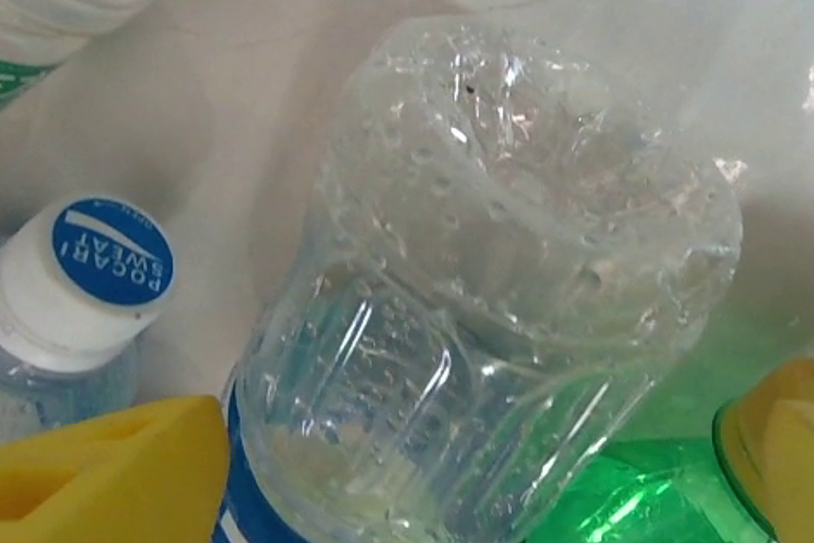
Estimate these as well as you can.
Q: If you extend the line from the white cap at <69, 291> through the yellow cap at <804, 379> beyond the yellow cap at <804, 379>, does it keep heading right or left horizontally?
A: right
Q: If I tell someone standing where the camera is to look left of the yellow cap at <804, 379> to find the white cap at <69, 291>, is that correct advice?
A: yes
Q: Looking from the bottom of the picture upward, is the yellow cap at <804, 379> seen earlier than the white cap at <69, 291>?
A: yes
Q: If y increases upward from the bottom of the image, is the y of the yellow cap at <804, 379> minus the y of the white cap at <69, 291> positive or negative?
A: negative
